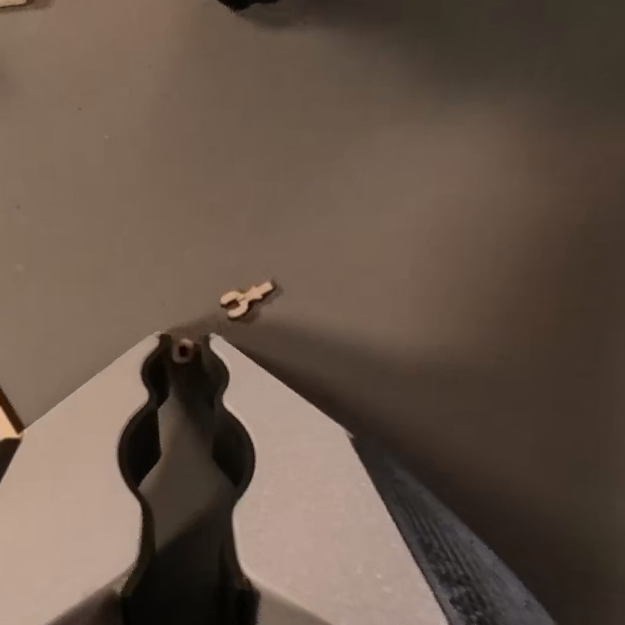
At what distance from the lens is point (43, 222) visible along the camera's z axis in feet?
0.516

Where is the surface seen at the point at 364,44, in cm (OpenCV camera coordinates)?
(1.4, -9.2, 21.1)

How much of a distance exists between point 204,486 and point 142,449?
0.045 metres

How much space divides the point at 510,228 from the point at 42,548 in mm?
168

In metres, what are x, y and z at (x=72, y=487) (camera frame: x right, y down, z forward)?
(-0.039, 0.028, 0.075)

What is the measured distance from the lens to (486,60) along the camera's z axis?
8.57 inches

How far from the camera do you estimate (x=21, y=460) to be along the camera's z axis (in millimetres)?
78

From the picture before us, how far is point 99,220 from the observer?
0.530 feet

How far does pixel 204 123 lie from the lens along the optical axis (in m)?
0.185

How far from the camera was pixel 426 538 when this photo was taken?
0.257ft

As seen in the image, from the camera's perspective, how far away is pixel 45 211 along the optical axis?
159 mm

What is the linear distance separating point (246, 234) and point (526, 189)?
0.303 ft

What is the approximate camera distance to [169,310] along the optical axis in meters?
0.154

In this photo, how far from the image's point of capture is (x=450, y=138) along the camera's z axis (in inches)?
7.89

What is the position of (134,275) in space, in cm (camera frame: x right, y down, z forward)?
(-5.6, -1.1, 15.6)
